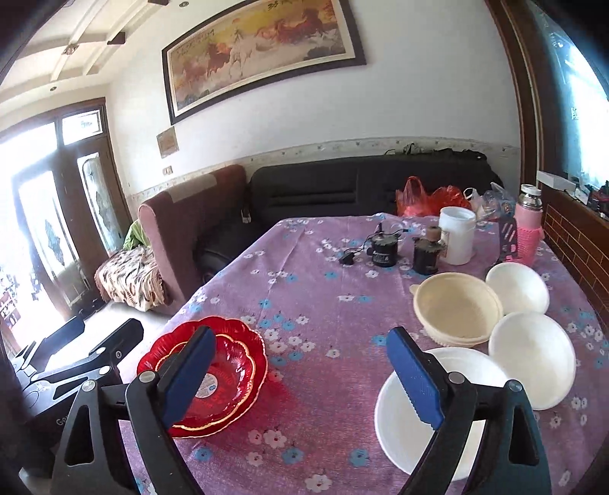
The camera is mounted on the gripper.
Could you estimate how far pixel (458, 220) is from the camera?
about 38.3 cm
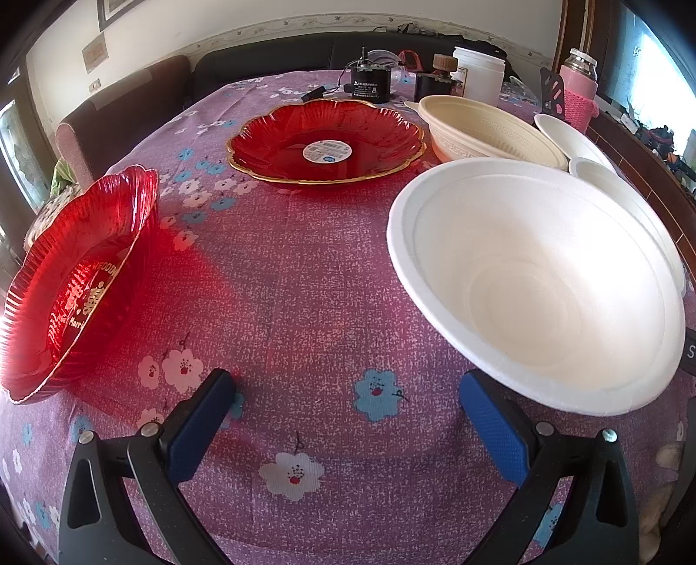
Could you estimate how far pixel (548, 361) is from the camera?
about 10.8 cm
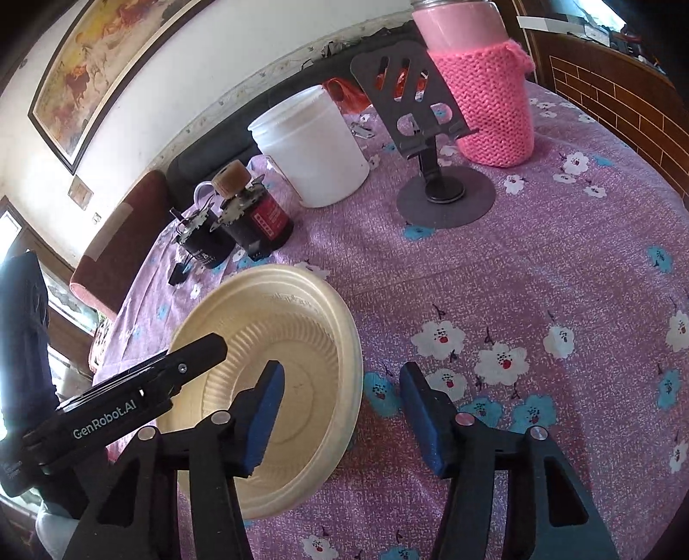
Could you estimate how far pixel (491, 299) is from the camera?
about 13.2 cm
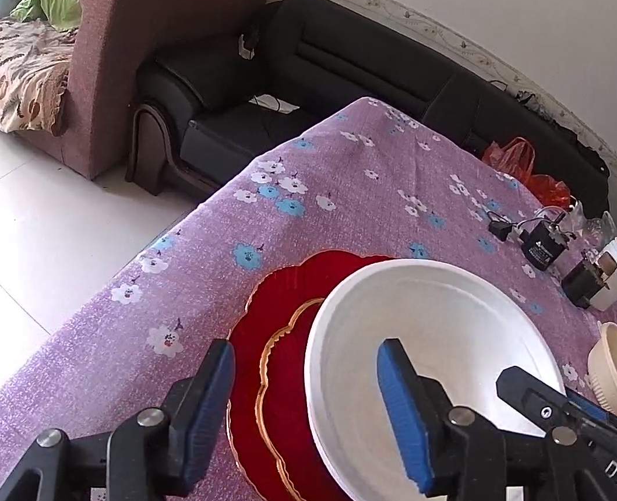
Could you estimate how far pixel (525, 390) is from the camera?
about 14.0 cm
